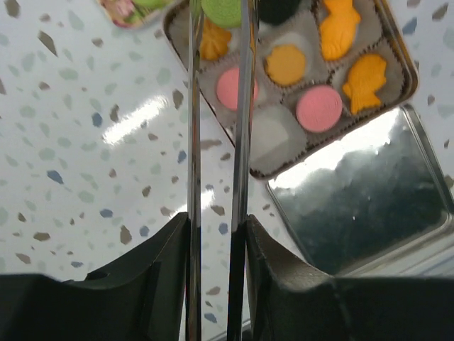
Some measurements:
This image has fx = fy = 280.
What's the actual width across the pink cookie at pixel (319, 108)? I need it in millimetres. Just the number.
45
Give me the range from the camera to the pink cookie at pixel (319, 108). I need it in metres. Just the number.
0.267
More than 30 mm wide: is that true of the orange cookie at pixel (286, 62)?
yes
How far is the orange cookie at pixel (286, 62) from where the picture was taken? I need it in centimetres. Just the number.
27.6
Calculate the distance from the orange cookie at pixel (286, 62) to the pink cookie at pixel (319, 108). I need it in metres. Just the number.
0.058
